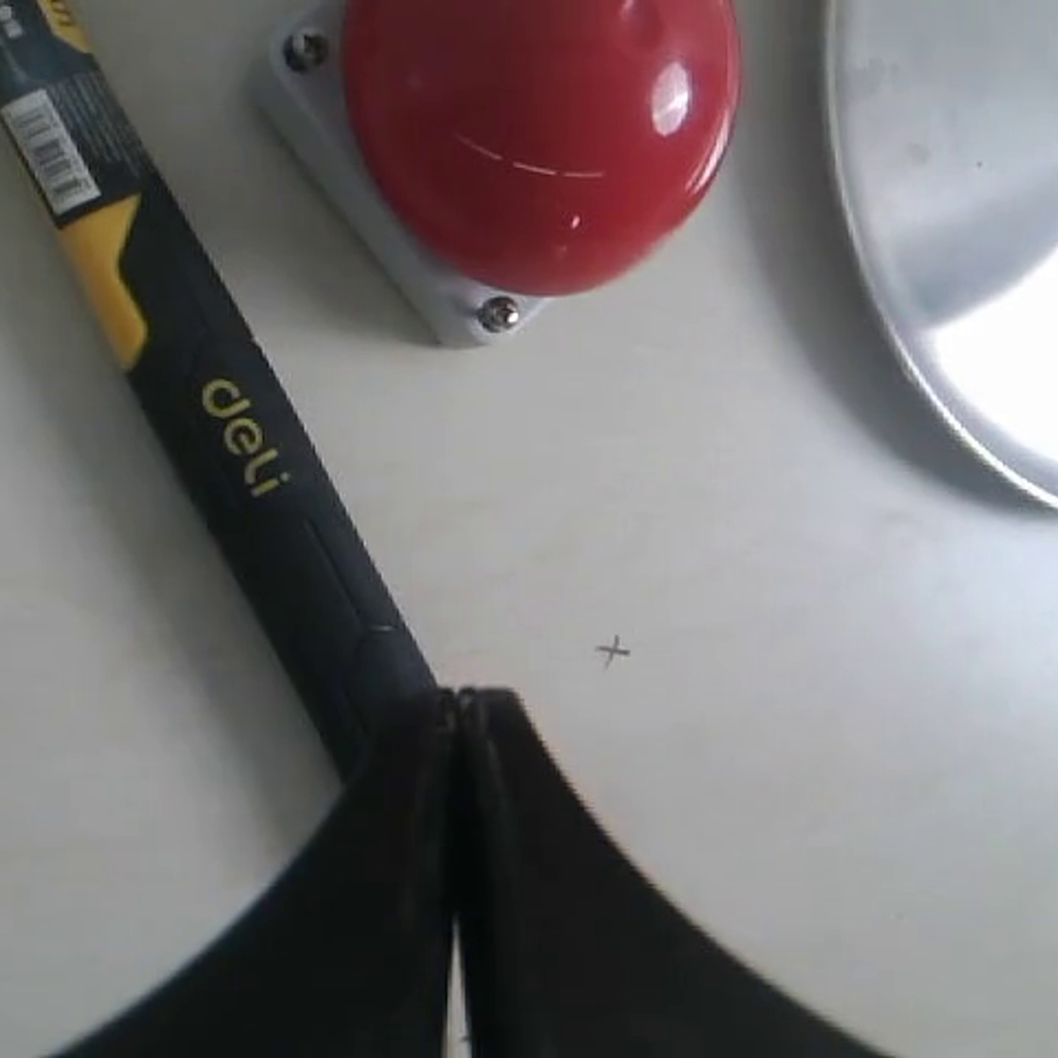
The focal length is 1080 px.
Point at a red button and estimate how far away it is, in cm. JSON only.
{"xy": [541, 133], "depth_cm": 21.2}
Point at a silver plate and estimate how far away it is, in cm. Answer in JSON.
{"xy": [1028, 245], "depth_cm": 33.5}
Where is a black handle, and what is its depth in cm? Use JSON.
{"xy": [223, 430], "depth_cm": 23.3}
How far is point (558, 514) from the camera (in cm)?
28.7
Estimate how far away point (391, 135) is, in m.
0.218
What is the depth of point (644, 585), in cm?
29.6
